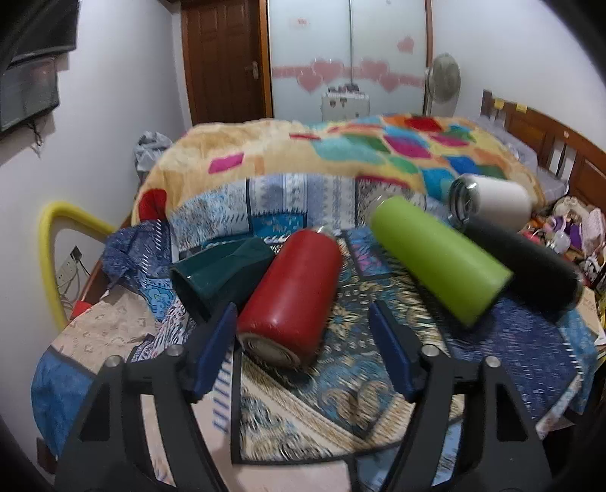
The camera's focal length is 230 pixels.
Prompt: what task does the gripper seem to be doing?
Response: Picking up or sorting cups

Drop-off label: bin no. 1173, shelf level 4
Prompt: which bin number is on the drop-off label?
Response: Bin no. 1173

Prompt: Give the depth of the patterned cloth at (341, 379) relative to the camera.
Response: 15.4 centimetres

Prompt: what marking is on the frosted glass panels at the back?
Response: They have pink hearts and a pink horizontal band across them.

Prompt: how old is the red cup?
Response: Can't tell from the photo

